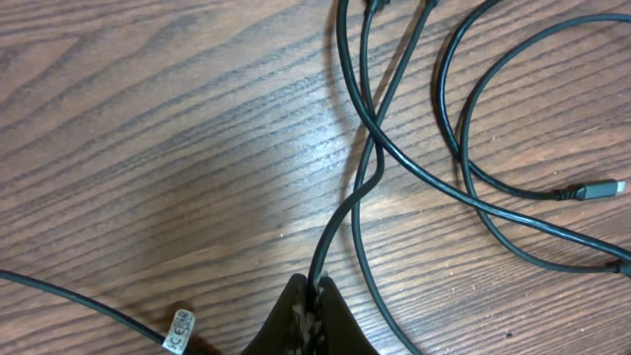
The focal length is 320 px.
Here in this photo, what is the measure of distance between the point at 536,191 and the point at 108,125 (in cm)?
24.1

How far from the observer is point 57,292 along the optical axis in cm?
15.1

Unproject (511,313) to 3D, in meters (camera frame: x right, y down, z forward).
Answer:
(0.116, 0.081, 0.189)

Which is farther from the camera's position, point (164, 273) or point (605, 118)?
point (605, 118)

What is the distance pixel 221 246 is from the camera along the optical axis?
0.165 metres

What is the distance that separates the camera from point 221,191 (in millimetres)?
165

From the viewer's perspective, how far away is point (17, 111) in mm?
151

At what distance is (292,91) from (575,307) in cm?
21.5

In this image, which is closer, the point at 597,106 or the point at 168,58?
the point at 168,58

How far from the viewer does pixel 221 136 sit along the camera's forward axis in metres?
0.165

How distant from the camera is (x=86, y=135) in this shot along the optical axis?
0.155 metres

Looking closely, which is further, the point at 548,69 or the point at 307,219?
the point at 548,69

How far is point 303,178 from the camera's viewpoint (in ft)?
0.561

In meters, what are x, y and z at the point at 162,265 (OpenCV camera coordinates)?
(-0.078, 0.044, 0.160)

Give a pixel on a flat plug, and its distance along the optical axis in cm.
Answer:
(601,187), 18.9 cm

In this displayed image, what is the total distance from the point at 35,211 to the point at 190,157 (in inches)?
3.00

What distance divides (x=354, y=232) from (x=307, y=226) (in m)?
0.025

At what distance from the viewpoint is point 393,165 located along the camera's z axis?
0.179 meters
